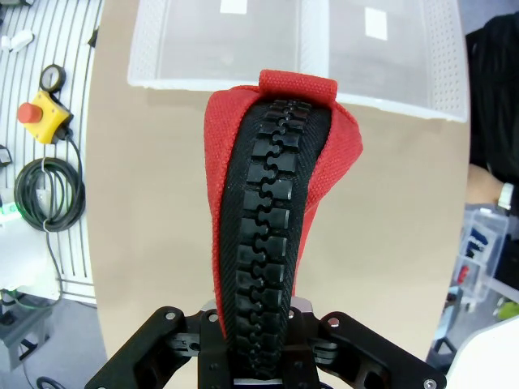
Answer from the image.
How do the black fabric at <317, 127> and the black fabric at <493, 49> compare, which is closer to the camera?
the black fabric at <317, 127>
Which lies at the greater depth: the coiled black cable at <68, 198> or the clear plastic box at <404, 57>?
the coiled black cable
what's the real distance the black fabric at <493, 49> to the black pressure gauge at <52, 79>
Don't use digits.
eight hundred forty millimetres
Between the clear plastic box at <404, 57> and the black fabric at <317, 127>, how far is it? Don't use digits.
four hundred one millimetres
